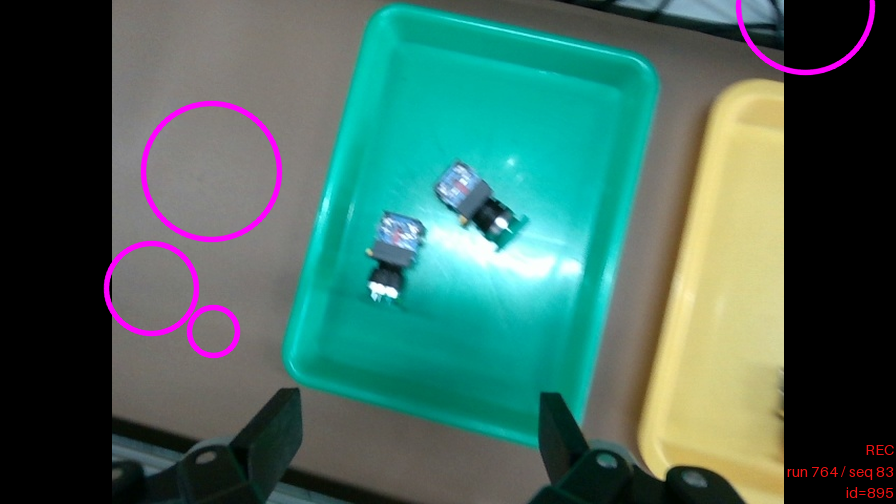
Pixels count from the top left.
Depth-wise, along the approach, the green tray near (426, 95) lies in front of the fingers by twenty-two centimetres.
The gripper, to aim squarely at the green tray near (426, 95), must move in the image up.
